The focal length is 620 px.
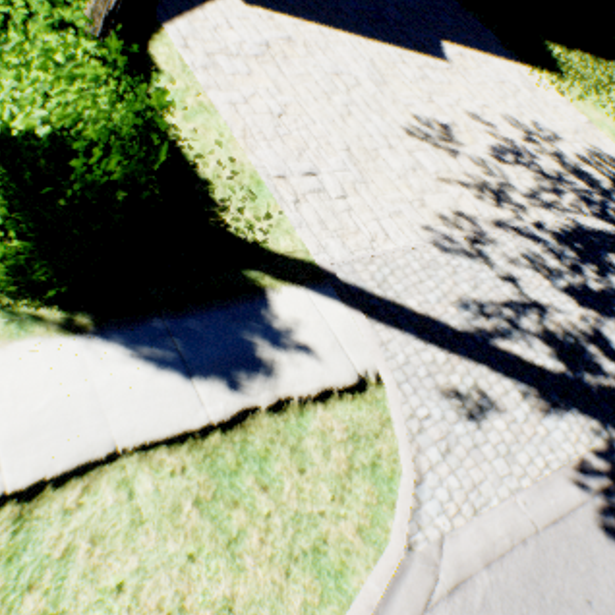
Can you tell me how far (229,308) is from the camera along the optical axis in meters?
6.36

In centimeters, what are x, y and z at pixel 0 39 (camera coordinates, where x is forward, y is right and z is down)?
(397, -210, -184)

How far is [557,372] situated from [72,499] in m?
5.85

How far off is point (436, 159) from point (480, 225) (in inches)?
59.6

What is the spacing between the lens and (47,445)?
4.83m

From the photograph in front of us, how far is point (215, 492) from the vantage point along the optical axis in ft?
17.0

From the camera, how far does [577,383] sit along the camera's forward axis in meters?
7.97

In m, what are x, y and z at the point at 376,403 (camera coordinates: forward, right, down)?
(6.40, 0.68, 0.91)

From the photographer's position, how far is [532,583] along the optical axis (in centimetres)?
600

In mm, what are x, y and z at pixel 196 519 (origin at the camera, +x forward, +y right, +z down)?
(4986, -860, 1579)

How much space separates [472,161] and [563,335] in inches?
147

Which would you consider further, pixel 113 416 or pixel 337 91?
pixel 337 91

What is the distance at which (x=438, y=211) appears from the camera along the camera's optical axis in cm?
925

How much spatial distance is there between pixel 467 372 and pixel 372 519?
2.35 m

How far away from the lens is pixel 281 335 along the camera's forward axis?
6429 millimetres

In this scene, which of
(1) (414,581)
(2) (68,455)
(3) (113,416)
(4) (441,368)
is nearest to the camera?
(2) (68,455)

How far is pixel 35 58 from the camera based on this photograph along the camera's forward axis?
448cm

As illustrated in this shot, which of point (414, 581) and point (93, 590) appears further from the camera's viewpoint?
point (414, 581)

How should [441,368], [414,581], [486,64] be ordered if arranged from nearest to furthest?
[414,581]
[441,368]
[486,64]

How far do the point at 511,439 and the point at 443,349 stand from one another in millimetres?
1184

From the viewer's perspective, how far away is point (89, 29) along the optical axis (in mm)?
4995

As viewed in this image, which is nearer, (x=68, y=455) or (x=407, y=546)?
(x=68, y=455)

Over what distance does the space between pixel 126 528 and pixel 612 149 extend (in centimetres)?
1322
